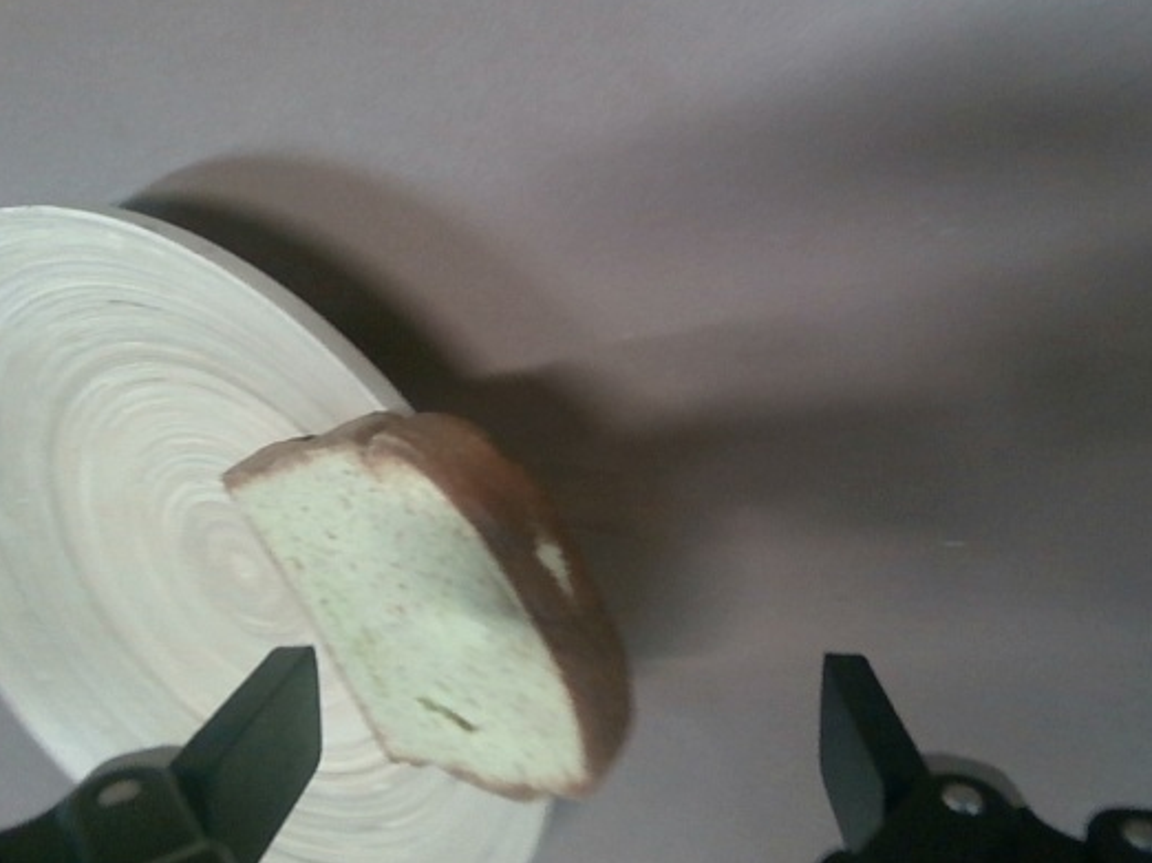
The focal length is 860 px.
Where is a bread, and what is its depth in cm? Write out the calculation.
Position in the image: (442, 634)
Edge pixels: (342, 427), (570, 795)
Span in the image = √((570 − 342)² + (795 − 427)²) = 433 px
True span ≈ 11.3 cm
Distance from the camera = focal length × true span ÷ span in the image = 860 × 11.3 ÷ 433 = 22.4 cm
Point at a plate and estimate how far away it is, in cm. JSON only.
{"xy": [78, 495], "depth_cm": 35.9}
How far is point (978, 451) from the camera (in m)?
0.211
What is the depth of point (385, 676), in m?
0.244
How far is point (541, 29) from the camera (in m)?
0.218
